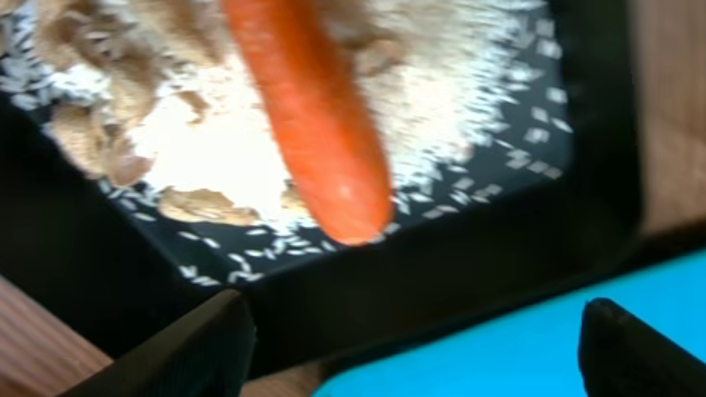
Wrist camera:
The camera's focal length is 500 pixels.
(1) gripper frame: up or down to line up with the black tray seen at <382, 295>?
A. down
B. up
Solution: A
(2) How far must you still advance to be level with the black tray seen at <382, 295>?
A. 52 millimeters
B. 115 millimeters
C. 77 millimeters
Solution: C
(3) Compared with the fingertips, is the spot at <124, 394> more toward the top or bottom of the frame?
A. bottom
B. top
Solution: A
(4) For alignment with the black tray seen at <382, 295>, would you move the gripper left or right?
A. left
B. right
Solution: A
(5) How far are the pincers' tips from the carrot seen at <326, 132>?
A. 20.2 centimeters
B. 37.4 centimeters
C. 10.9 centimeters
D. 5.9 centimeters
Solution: D
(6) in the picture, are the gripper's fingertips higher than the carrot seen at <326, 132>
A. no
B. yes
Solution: A
